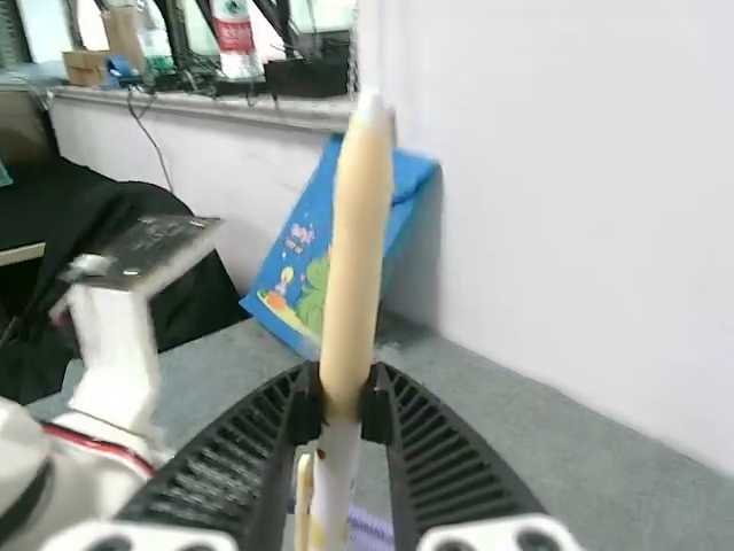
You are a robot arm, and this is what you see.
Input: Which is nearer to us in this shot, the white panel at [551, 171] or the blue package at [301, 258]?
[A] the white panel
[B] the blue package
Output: A
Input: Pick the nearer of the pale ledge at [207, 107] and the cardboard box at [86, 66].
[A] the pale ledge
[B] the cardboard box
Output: A
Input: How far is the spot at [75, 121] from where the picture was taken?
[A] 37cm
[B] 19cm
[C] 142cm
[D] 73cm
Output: C
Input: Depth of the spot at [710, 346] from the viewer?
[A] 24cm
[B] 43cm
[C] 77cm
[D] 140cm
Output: B
